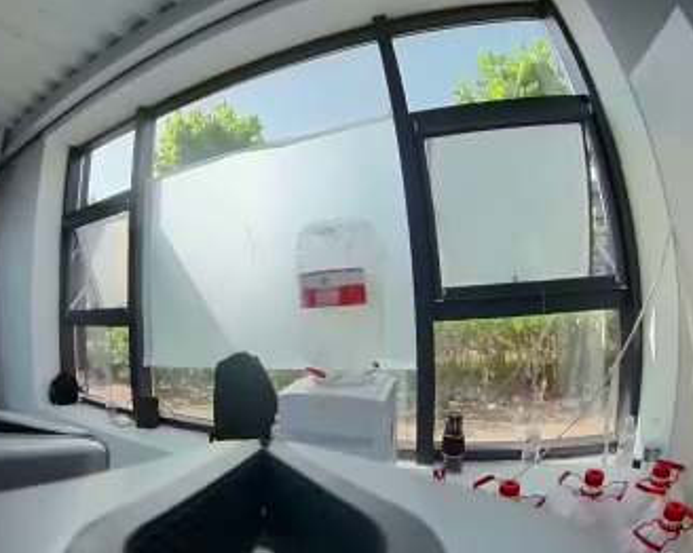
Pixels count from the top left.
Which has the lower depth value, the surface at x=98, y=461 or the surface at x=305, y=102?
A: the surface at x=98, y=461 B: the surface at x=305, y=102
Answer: A
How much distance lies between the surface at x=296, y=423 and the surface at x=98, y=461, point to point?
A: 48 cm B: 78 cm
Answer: B
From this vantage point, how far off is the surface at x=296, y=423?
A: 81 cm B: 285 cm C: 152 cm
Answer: A
